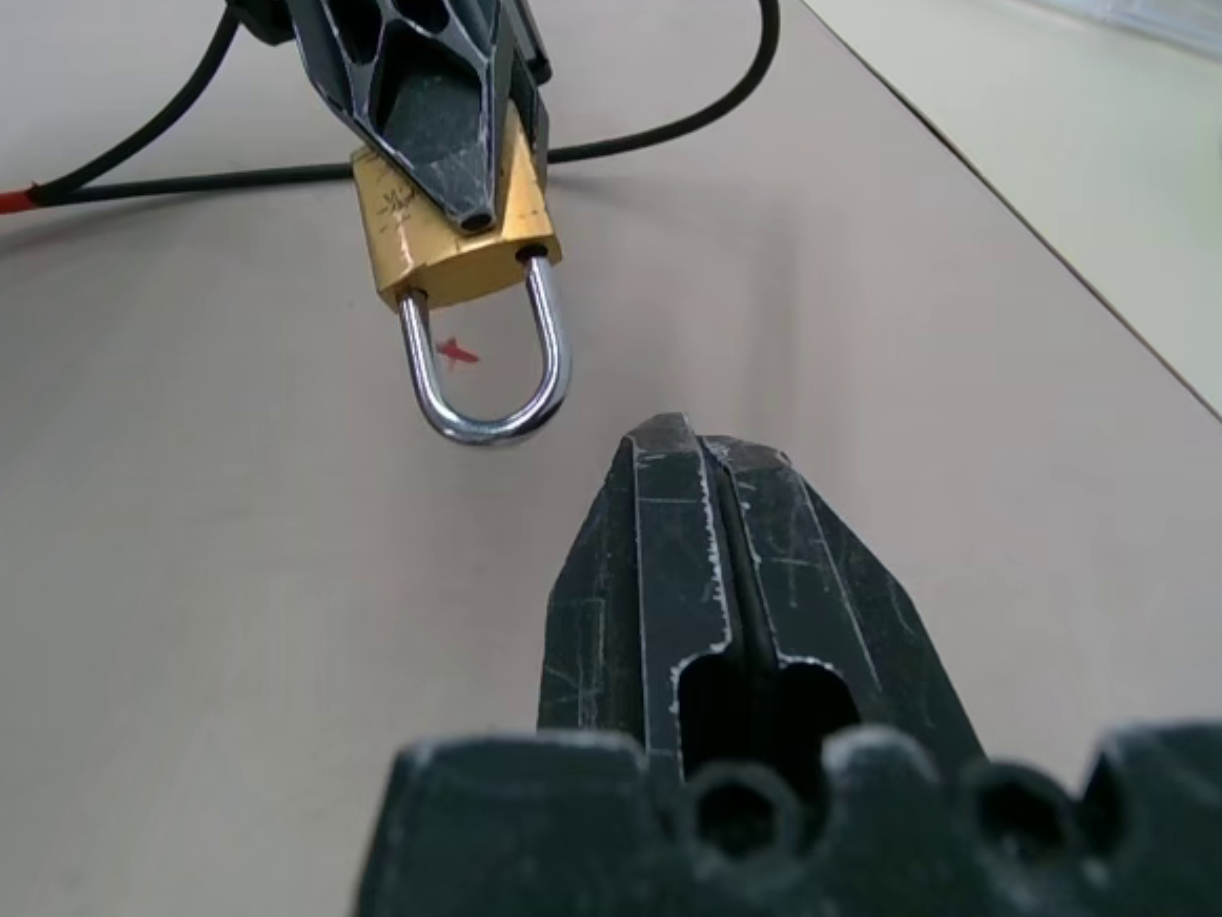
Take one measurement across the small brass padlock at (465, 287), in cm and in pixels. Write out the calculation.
True span ≈ 2.2 cm
Opposite edges: (392, 307), (549, 266)
Apparent span = √((549 − 392)² + (307 − 266)²) = 162 px
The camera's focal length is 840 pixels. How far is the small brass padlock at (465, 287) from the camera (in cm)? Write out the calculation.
Distance from the camera = focal length × true span / apparent span = 840 × 2.2 / 162 = 11.4 cm
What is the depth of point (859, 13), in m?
0.402
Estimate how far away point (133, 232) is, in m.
0.276
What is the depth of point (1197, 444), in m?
0.258
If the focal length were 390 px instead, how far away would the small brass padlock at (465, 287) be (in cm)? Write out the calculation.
Distance from the camera = focal length × true span / apparent span = 390 × 2.2 / 162 = 5.3 cm
